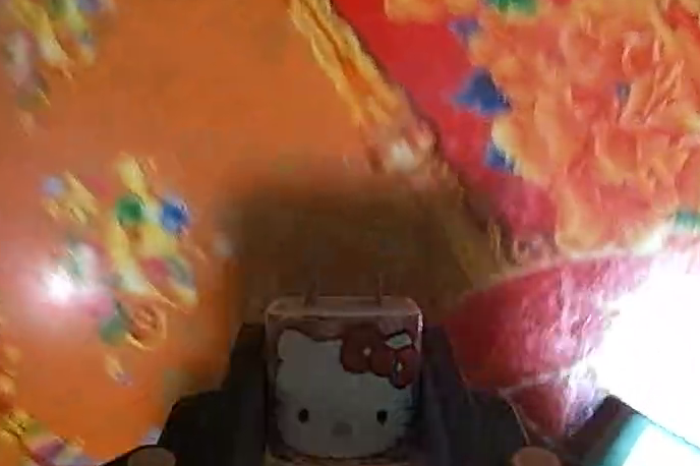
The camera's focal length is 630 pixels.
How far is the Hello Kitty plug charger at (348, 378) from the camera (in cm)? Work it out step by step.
Physical size ≈ 2.5 cm
Edges: (270, 378), (418, 378)
Size in the image = 418 − 270 = 148 px
Depth = focal length × physical size / size in the image = 630 × 2.5 / 148 = 10.6 cm
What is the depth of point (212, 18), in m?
0.246
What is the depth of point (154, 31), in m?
0.254
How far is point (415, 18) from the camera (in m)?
0.219
